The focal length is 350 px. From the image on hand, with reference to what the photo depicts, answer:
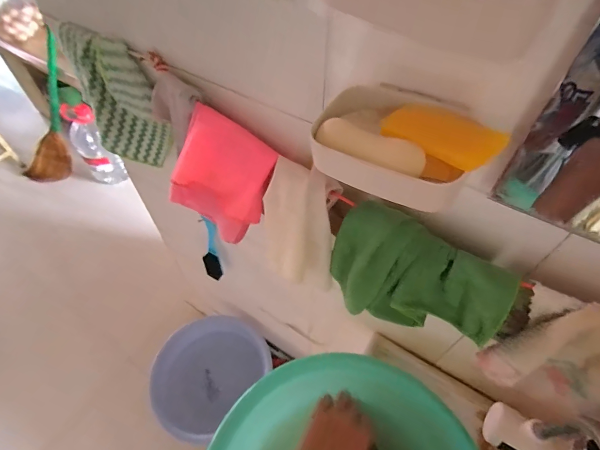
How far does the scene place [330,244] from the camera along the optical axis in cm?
40.8

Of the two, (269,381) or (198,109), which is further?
(269,381)

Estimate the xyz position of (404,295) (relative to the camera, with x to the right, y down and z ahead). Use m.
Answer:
(0.111, 0.074, 0.370)

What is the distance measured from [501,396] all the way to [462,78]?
45.7cm

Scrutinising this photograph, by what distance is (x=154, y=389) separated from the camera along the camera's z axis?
99.6cm

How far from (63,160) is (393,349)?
1957 millimetres

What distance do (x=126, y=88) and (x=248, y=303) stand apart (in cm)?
77.1

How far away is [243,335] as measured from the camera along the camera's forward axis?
3.674 feet

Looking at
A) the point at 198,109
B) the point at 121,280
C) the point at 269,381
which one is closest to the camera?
the point at 198,109

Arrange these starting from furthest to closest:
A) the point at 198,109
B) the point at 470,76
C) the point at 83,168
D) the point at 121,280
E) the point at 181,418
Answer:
the point at 83,168 > the point at 121,280 > the point at 181,418 > the point at 198,109 > the point at 470,76

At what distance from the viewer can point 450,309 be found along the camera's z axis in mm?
362

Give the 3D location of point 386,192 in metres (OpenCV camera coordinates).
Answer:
(0.068, -0.025, 0.274)

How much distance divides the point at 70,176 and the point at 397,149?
213.6 centimetres

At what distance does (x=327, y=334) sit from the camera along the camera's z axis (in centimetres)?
83.5

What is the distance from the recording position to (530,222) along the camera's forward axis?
1.074 ft

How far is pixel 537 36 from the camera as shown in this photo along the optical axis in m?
0.214

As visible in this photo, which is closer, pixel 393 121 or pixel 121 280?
pixel 393 121

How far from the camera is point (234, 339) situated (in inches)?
43.64

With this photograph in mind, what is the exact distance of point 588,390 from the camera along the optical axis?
34.6cm

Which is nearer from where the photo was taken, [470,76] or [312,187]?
[470,76]

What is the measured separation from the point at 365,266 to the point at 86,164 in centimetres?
192.0

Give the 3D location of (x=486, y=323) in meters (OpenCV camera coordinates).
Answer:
(0.177, 0.093, 0.331)

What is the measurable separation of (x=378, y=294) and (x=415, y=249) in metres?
0.066
